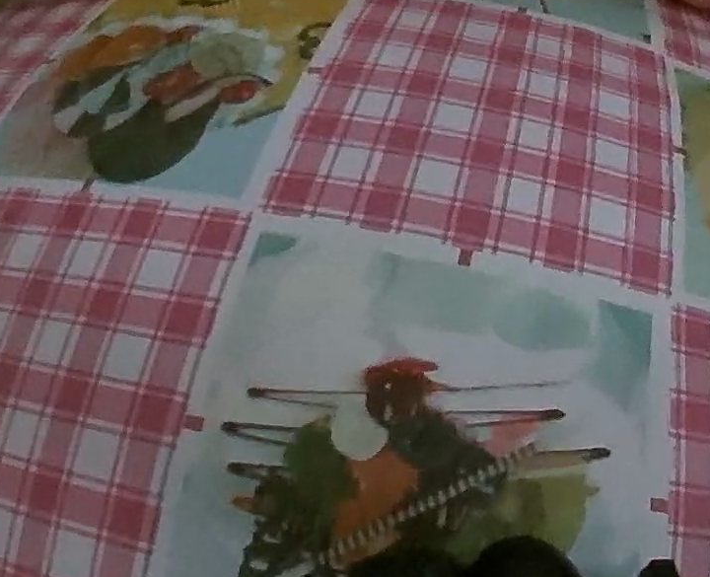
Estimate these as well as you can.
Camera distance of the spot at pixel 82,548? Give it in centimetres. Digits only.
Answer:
12.9
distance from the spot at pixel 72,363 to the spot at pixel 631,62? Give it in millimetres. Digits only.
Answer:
219
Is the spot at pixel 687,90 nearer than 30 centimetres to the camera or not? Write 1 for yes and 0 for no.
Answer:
1
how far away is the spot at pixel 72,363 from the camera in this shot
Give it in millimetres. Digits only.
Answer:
154
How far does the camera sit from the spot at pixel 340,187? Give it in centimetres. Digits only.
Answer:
17.7
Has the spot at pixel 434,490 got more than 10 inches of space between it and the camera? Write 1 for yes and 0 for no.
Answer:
0
